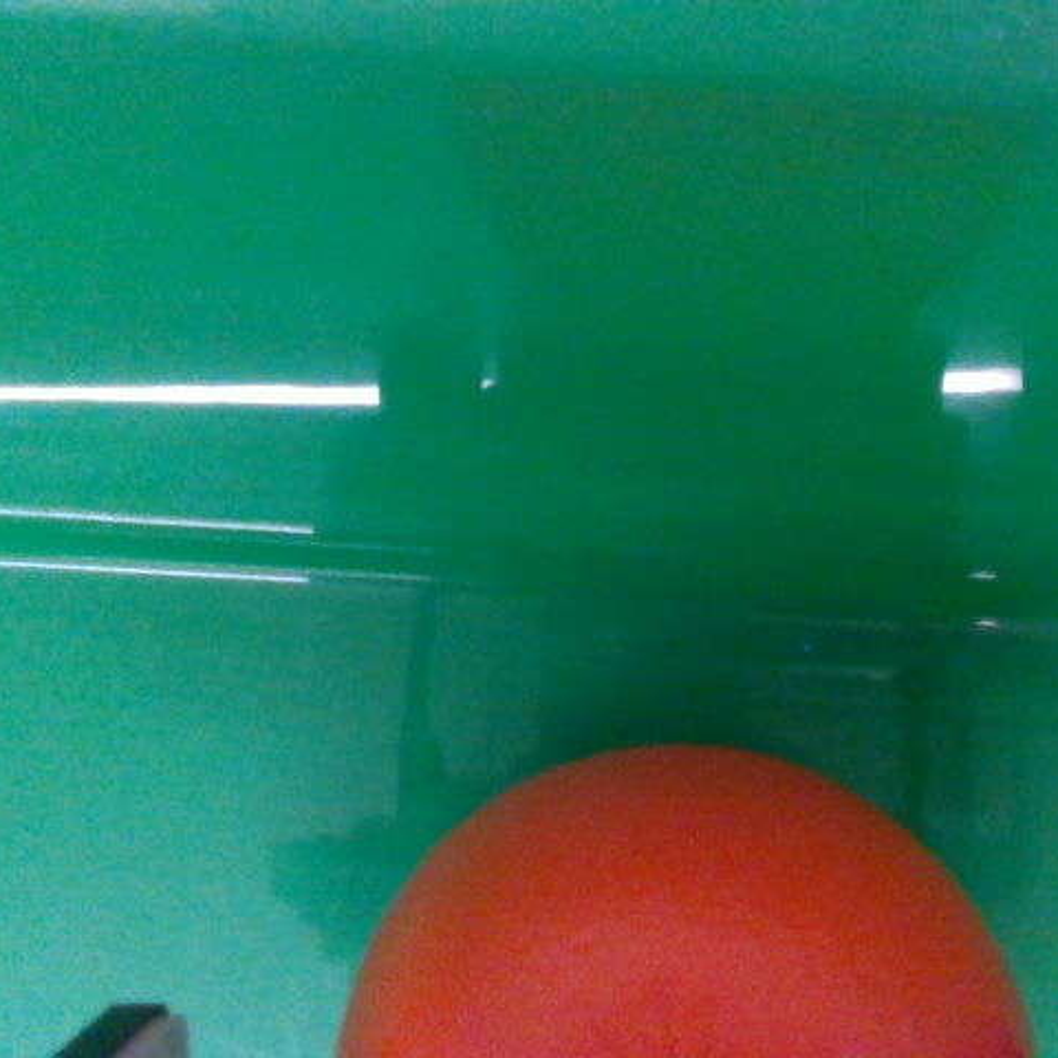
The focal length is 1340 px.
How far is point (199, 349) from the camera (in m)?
0.184
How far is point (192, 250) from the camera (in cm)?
18.5
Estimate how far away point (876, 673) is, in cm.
18.1
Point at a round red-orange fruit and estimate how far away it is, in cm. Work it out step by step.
Position in the image: (684, 902)
Endpoints: (395, 902), (968, 902)
Size in pixels = 968 - 395 = 573 px
Physical size ≈ 5.7 cm
Depth = focal length * physical size / size in pixels = 1340 * 5.7 / 573 = 13.3 cm
